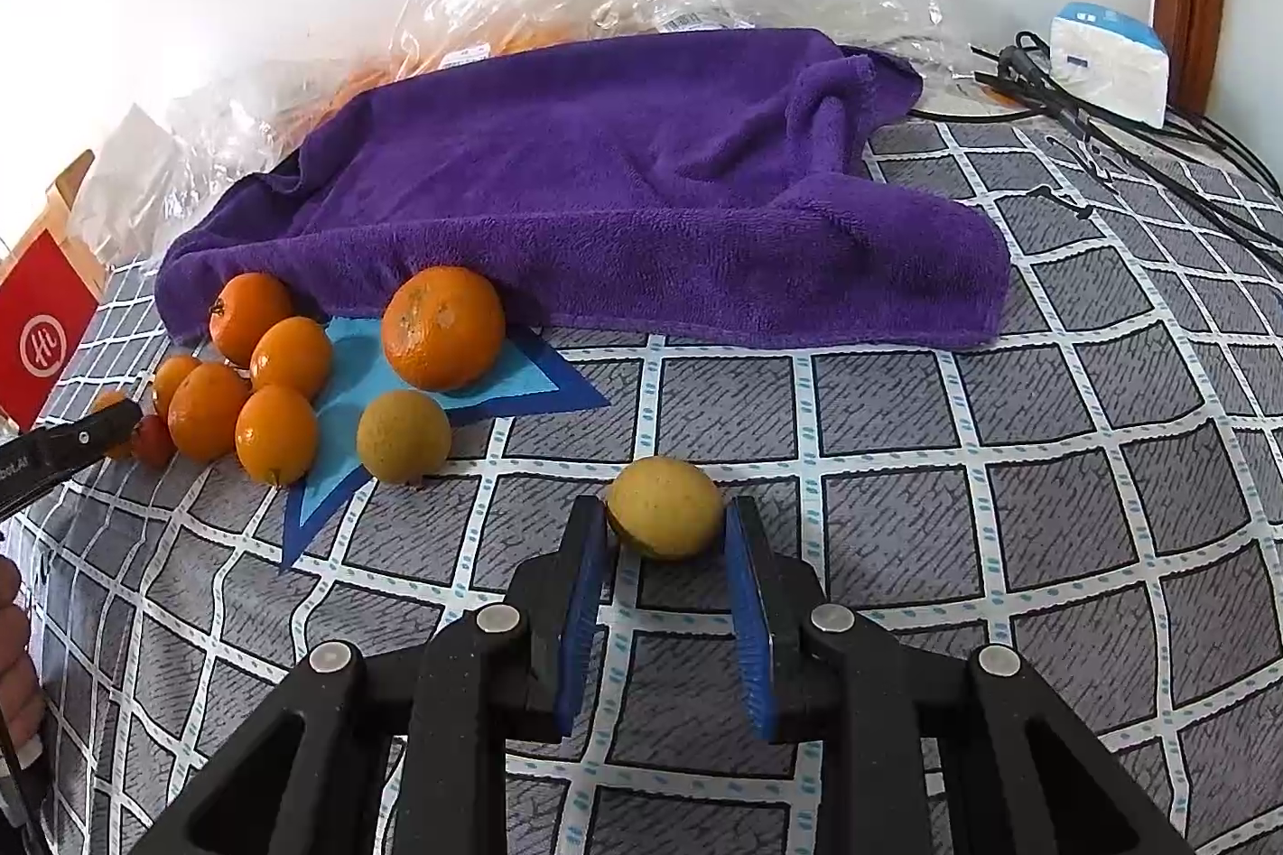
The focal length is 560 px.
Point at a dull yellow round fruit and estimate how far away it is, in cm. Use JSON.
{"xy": [665, 508], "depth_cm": 11.1}
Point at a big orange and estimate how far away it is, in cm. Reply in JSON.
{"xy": [445, 317], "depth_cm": 15.4}
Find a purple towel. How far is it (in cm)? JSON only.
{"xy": [651, 182], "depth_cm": 21.7}
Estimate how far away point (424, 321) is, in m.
0.15
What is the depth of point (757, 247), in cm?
14.4
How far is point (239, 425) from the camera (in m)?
0.14
